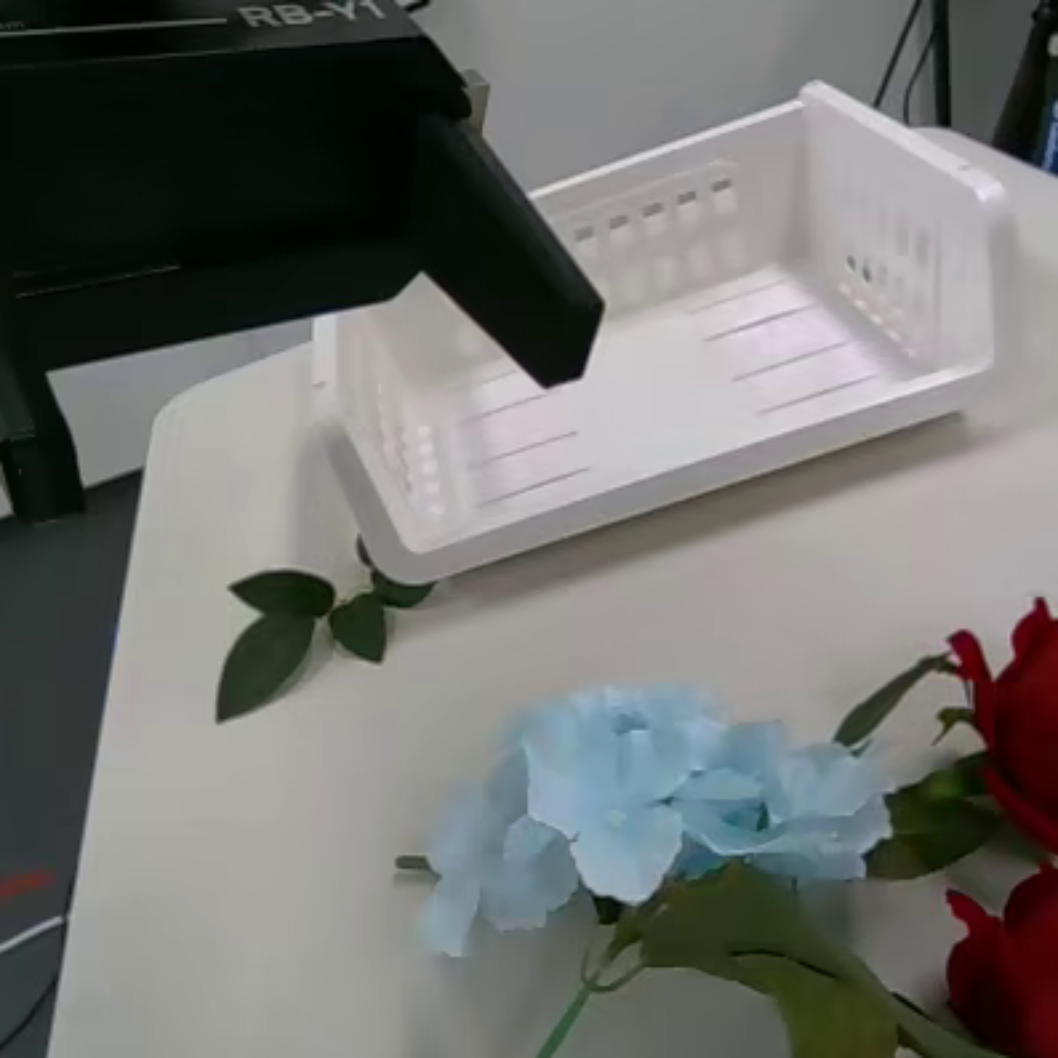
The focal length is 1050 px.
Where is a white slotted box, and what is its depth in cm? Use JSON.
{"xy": [819, 267], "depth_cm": 72.6}
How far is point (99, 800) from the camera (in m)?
0.54
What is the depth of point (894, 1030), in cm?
31.5
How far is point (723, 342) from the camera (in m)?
0.70
